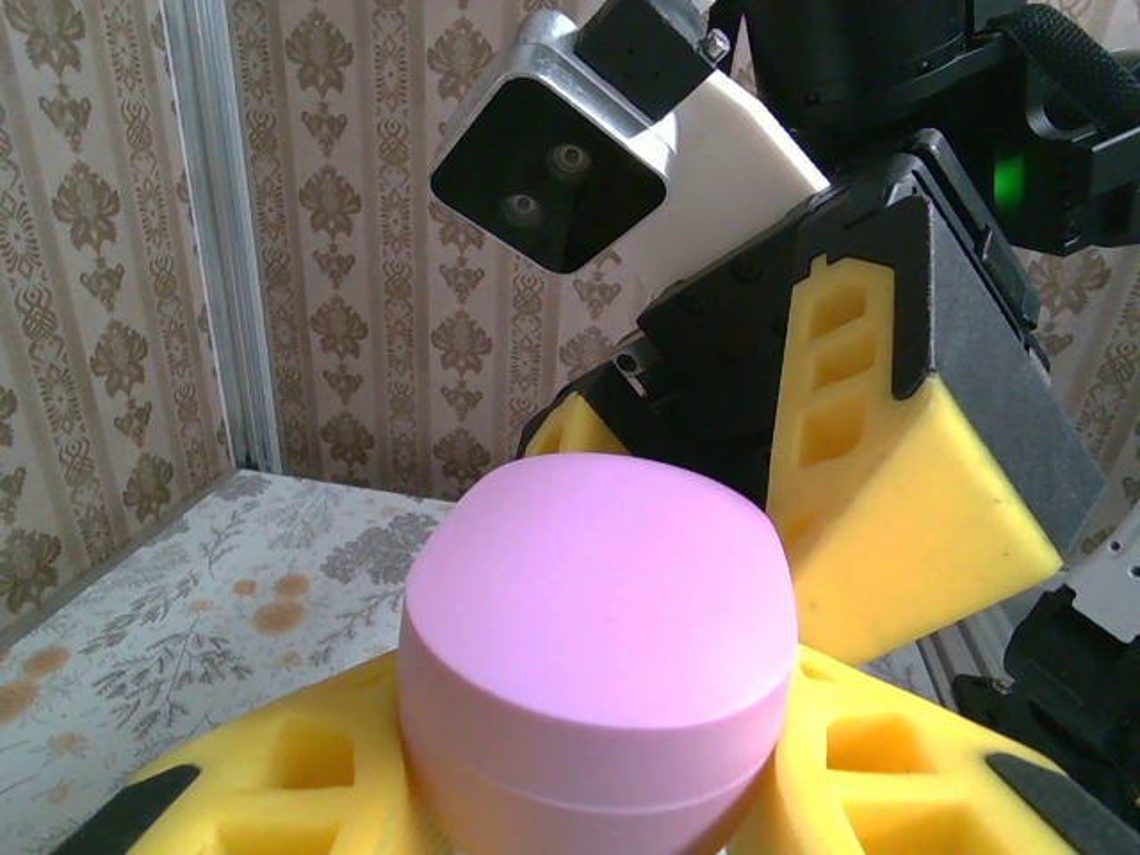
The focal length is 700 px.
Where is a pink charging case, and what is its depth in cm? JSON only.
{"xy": [595, 658], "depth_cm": 5.7}
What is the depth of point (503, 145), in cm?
14.2
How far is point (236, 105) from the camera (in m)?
0.677
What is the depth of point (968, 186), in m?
0.133
